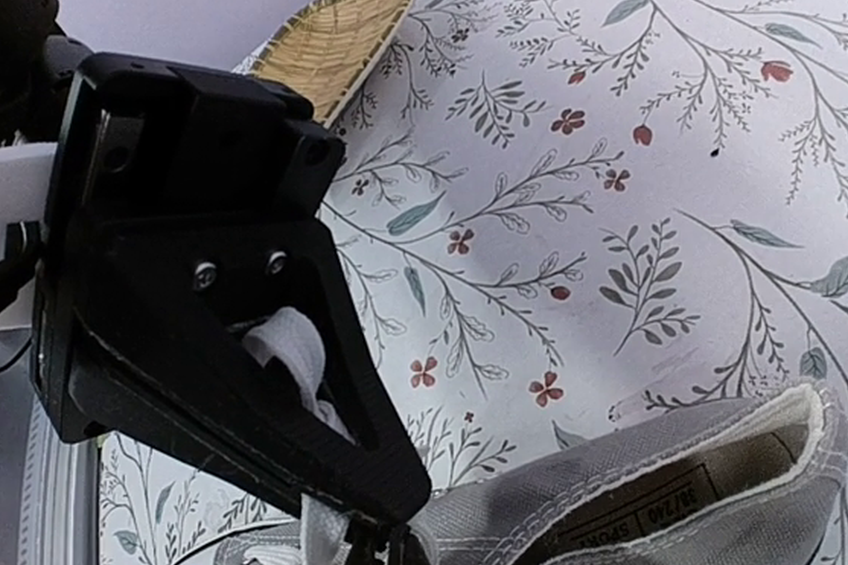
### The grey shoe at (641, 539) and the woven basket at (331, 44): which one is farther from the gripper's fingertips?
The woven basket

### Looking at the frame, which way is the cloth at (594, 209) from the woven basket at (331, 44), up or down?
Down

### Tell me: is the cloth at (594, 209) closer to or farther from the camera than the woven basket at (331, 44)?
Closer

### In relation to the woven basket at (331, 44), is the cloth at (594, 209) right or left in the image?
Right

